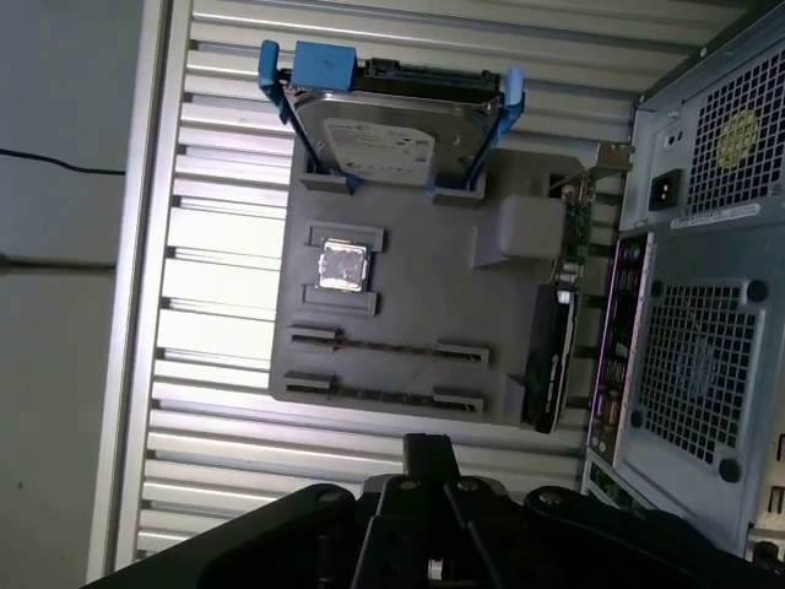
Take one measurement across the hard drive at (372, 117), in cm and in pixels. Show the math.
True size ≈ 11.1 cm
Edges: (276, 105), (502, 135)
Size in the image = √((502 - 276)² + (135 - 105)²) = 228 px
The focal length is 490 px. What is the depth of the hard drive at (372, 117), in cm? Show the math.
Distance from the camera = focal length × true size / size in the image = 490 × 11.1 / 228 = 23.9 cm
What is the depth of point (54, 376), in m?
1.19
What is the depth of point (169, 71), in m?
0.36
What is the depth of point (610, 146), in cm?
24.0
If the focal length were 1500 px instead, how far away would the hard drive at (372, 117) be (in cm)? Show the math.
Distance from the camera = focal length × true size / size in the image = 1500 × 11.1 / 228 = 73.0 cm
